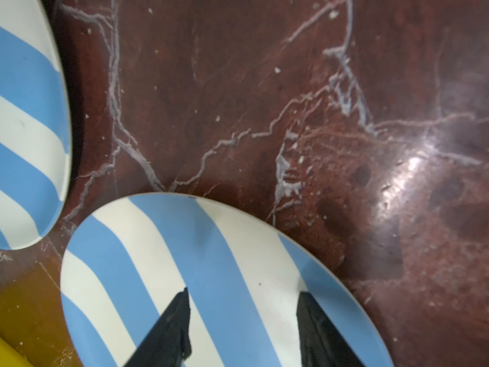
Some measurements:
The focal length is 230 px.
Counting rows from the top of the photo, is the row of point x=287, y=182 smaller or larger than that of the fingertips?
smaller
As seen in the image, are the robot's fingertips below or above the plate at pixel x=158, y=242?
below
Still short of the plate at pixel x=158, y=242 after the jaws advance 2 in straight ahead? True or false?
false
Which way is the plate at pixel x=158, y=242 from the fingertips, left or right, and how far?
4.3 cm left
